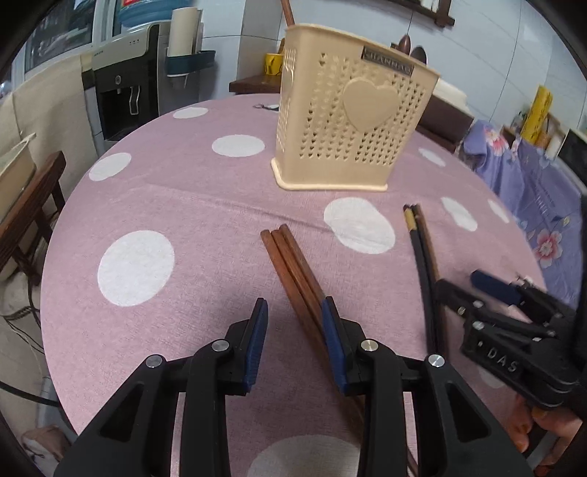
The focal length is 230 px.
How far away from the viewer does pixel [186, 269] sit?

5.6 inches, roughly.

Pixel [268, 227] to the cream perforated utensil holder at [352, 121], how far?

Looks like 4.6 inches.

Farther one, pixel [463, 158] or the cream perforated utensil holder at [352, 121]?

Pixel [463, 158], by depth.

Pixel [243, 421] to pixel [186, 269], how far?

~4.1 inches

Find the depth of pixel [211, 60].

Close to 20.3 inches.

Estimate the real-world distance between pixel [211, 60] and pixel [455, 193].

Just about 31.0 inches.

Pixel [455, 193]: less than 9 inches from camera?

no

